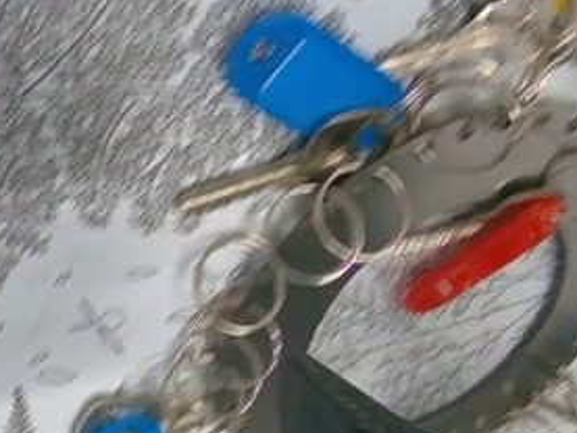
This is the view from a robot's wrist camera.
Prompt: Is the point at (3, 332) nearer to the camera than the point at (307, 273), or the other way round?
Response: the point at (3, 332)

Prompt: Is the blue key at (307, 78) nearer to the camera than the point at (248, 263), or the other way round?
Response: the blue key at (307, 78)

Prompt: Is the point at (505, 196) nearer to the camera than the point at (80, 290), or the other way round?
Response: the point at (80, 290)

